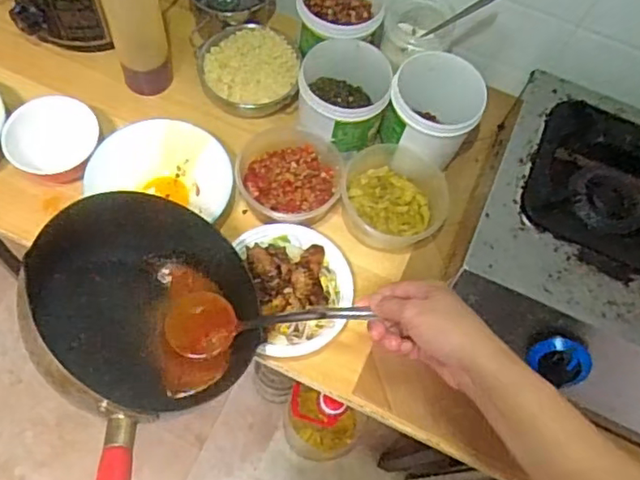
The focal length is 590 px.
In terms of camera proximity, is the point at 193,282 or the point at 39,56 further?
the point at 39,56

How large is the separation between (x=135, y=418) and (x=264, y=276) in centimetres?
23.1

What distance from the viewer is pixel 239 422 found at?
1.36 metres

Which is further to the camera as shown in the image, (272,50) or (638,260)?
(272,50)

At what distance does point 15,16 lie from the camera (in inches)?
31.05

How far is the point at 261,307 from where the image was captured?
65.4cm

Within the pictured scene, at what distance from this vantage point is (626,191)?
691 mm

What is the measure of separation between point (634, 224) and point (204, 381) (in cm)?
49.4

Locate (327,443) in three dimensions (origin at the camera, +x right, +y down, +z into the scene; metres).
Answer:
(0.016, 0.464, 1.353)

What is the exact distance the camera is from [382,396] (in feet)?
2.20

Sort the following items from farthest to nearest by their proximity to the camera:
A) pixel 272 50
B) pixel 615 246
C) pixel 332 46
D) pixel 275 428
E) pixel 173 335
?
pixel 275 428, pixel 272 50, pixel 332 46, pixel 615 246, pixel 173 335

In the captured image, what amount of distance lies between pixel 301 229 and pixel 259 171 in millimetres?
100

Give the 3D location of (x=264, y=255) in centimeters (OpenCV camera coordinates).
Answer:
(-6.2, 1.8, 66.6)

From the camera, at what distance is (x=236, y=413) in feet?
4.46

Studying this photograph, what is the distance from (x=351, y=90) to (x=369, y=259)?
243 millimetres

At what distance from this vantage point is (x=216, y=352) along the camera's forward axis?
0.59 metres

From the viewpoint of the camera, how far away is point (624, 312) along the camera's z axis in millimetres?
613

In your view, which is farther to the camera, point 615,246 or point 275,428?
point 275,428

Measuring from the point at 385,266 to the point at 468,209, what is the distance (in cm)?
13.1

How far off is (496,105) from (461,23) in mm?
121

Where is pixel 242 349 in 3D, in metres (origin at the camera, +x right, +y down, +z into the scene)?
(-0.077, 0.108, 0.585)

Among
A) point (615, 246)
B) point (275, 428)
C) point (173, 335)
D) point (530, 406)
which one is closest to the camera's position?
point (530, 406)

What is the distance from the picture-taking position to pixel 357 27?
2.520ft
